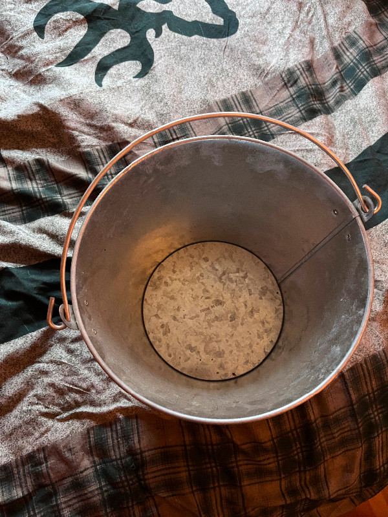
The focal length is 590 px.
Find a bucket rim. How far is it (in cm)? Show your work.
Position in the image: (191, 416)
Opposite edges: (72, 266), (370, 313)
Size in pixels = sqrt((370 - 72)^2 + (313 - 266)^2) = 302 px
True size ≈ 27.5 cm
Depth = focal length * true size / size in pixels = 590 * 27.5 / 302 = 53.7 cm
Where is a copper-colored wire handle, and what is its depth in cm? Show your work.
Position in the image: (169, 126)
Opposite edges: (68, 232), (316, 139)
Size in pixels = sqrt((316 - 68)^2 + (232 - 139)^2) = 265 px
True size ≈ 25.8 cm
Depth = focal length * true size / size in pixels = 590 * 25.8 / 265 = 57.4 cm
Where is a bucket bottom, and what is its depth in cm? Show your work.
Position in the image: (213, 311)
Opposite edges: (148, 282), (276, 338)
Size in pixels = sqrt((276 - 148)^2 + (338 - 282)^2) = 140 px
True size ≈ 16.8 cm
Depth = focal length * true size / size in pixels = 590 * 16.8 / 140 = 70.8 cm
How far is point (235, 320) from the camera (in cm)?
71.0
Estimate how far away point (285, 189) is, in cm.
66.9
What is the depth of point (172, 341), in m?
0.69
